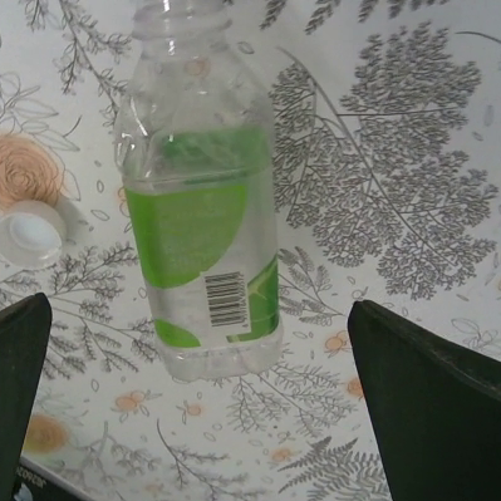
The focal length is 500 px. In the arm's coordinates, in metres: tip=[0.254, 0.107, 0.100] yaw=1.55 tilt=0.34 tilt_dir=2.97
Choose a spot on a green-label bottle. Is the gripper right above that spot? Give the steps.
Green-label bottle: pixel (200, 234)
Where the gripper would land: (195, 251)
Error right in the picture ≈ 0.002 m
Error up in the picture ≈ 0.007 m
Picture right, in the arm's axes = (cos(yaw), sin(yaw)) = (cos(1.55), sin(1.55)) = (0.021, 1.000)
Picture up, in the arm's axes = (-sin(yaw), cos(yaw)) = (-1.000, 0.021)
Move = error right * picture right + error up * picture up = 0.002 * (0.021, 1.000) + 0.007 * (-1.000, 0.021) = (-0.007, 0.002) m
Goal = tip + move = (0.254, 0.107) + (-0.007, 0.002) = (0.247, 0.109) m
Length of the move = sqrt((-0.007)^2 + 0.002^2) = 0.007 m
Lined up (within 0.02 m)? 0.007 < 0.02, so yes
